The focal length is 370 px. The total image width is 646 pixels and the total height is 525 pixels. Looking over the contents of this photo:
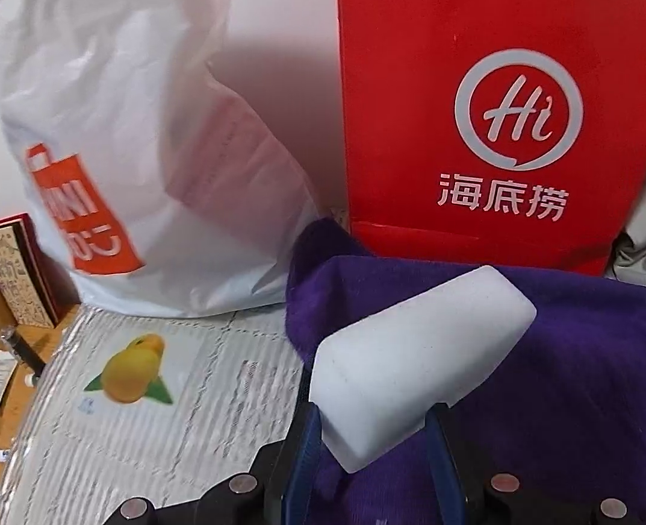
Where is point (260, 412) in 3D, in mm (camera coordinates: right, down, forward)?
(-43, 97, 228)

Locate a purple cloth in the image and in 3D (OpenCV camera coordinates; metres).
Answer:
(588, 383), at (0.192, 0.083, 0.208)

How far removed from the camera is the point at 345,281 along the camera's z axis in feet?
0.889

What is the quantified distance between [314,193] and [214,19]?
0.522ft

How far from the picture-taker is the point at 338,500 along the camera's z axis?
0.174 m

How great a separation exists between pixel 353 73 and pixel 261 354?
0.201 meters

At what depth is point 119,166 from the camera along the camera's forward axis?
0.170 m

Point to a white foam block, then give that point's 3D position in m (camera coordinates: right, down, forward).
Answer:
(420, 358), at (0.029, 0.028, 0.104)

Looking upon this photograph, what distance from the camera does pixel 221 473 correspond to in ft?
0.647

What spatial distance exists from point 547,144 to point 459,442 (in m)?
0.208

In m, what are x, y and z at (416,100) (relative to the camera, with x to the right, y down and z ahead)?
(0.055, -0.103, 0.211)

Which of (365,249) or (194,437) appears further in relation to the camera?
(365,249)

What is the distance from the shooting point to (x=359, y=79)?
21.2cm

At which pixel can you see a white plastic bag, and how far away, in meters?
(124,141), 0.163 meters

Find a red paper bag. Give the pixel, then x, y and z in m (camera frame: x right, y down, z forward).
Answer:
[505,105], at (0.108, -0.102, 0.196)

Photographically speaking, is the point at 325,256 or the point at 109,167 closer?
the point at 109,167

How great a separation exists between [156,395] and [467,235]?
0.858ft

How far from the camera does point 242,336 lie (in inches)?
10.84

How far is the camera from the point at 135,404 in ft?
0.776

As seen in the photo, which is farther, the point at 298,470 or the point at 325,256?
the point at 325,256

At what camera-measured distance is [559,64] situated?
0.168 metres
